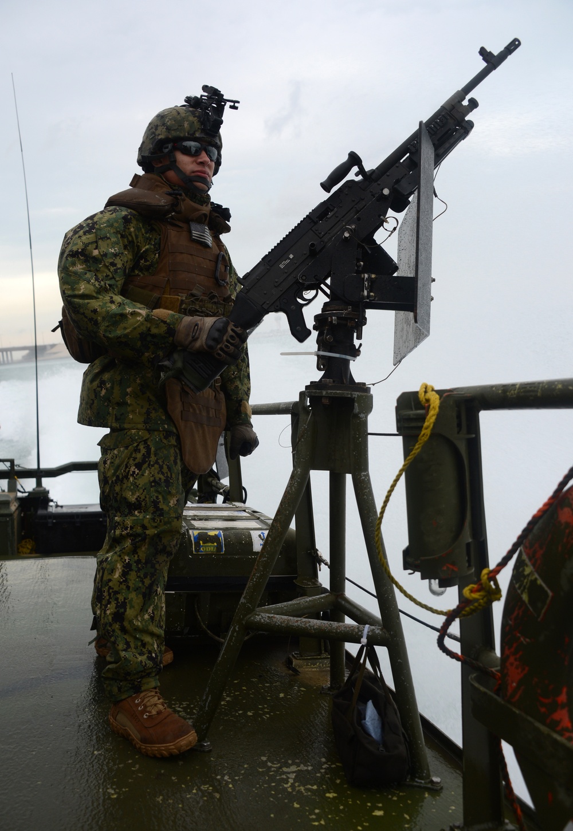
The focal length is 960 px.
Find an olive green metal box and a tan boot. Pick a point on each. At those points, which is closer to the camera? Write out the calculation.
Olive green metal box: pixel (222, 567), depth: about 302.8 cm
Tan boot: pixel (151, 724), depth: about 242.0 cm
Compare the depths: 242.0 < 302.8
Closer: tan boot
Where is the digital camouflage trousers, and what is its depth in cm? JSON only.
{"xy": [136, 552], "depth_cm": 258.3}
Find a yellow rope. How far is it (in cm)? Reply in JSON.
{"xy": [470, 591], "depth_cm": 180.3}
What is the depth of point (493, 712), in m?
1.735
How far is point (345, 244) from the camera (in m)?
2.616
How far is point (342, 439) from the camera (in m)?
2.518
